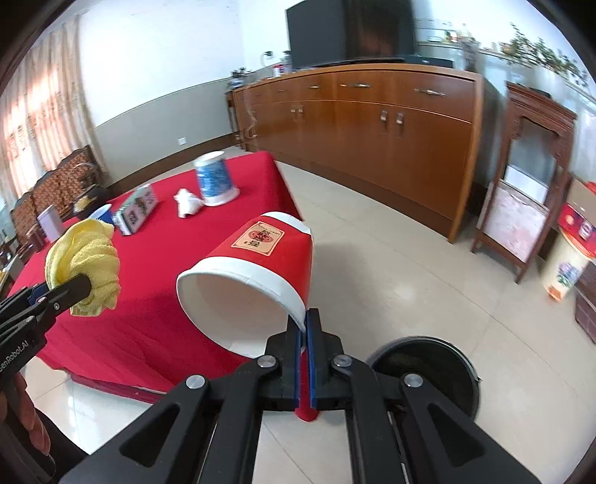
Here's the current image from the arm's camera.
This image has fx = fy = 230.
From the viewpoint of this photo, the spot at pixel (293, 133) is 152.2 centimetres away.
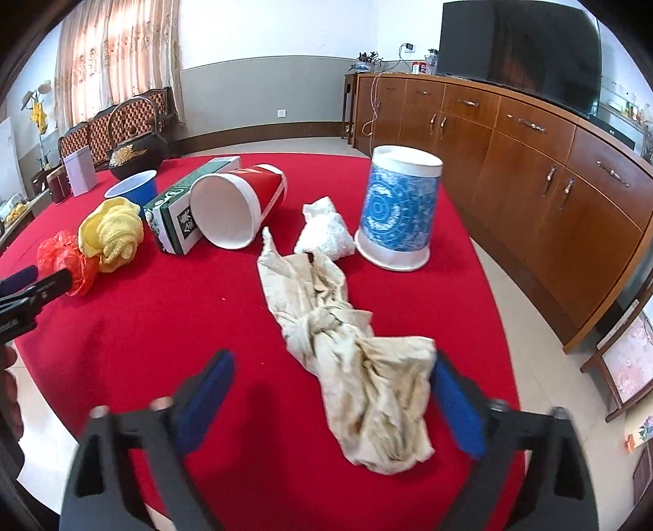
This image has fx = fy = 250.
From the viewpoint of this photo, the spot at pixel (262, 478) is 8.7 centimetres away.
